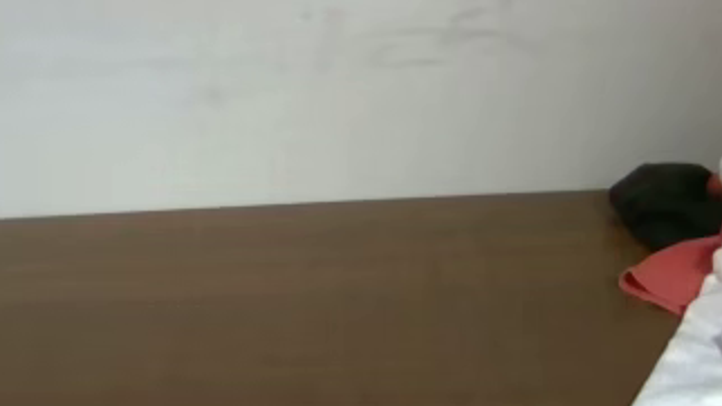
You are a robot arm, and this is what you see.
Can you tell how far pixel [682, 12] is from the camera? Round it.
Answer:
59 centimetres
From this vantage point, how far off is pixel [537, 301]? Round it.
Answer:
47 centimetres
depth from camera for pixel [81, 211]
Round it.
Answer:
62 centimetres
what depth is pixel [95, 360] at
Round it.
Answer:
42 centimetres
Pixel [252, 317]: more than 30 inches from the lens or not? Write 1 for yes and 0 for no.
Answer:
0
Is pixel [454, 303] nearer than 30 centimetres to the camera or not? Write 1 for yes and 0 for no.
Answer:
0
